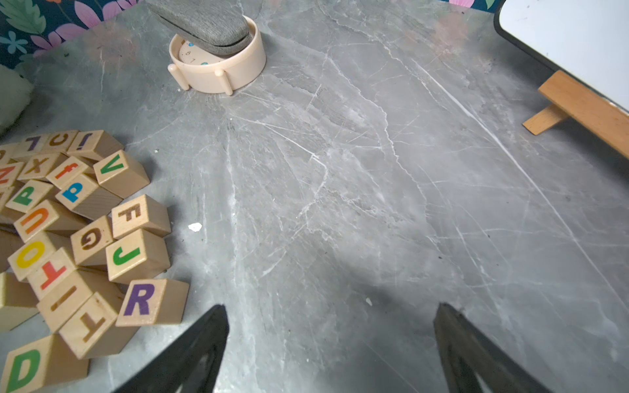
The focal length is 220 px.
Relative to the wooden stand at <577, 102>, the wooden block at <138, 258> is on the left in the image.
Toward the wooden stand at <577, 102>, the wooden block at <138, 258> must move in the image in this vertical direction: up.
